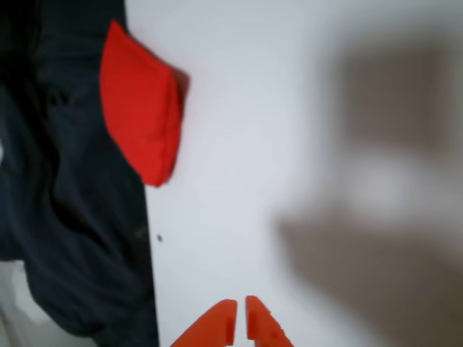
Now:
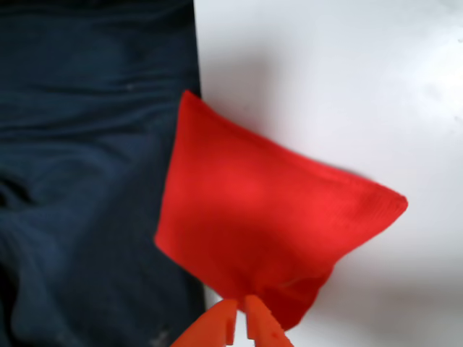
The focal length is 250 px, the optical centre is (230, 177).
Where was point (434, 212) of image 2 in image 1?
[251, 126]
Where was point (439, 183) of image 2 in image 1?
[252, 97]
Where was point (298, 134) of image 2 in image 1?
[172, 55]
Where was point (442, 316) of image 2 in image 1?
[271, 239]
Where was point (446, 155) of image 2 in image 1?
[253, 68]
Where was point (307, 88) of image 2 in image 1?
[173, 14]
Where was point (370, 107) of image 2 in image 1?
[207, 27]
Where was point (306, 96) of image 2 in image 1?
[173, 21]
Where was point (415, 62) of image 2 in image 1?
out of view
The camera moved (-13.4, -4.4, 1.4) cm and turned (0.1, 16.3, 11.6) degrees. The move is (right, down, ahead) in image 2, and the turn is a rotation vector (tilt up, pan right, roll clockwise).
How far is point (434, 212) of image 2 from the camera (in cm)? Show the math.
Same point in image 1: (251, 126)
Lens distortion: small
With the camera's turn undone = (251, 126) rotated by (-0.1, -16.3, -11.6) degrees = (169, 129)
Disparity in x = 169 − 434 = -265 px
Pixels from centre = 169 − 230 = -61 px
Depth = (focal length × move right − pixels from centre × move ahead) ÷ disparity = (250 × (-13.4) − (-61) × 1.4) ÷ (-265) = (-3350 − (-85.4)) ÷ (-265) = -3264.6 ÷ (-265) = 12.3 cm
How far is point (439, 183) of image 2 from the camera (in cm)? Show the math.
Same point in image 1: (252, 97)
Lens distortion: small
With the camera's turn undone = (252, 97) rotated by (-0.1, -16.3, -11.6) degrees = (164, 100)
Disparity in x = 164 − 439 = -275 px
Pixels from centre = 164 − 230 = -66 px
Depth = (focal length × move right − pixels from centre × move ahead) ÷ disparity = (250 × (-13.4) − (-66) × 1.4) ÷ (-275) = (-3350 − (-92.4)) ÷ (-275) = -3257.6 ÷ (-275) = 11.8 cm
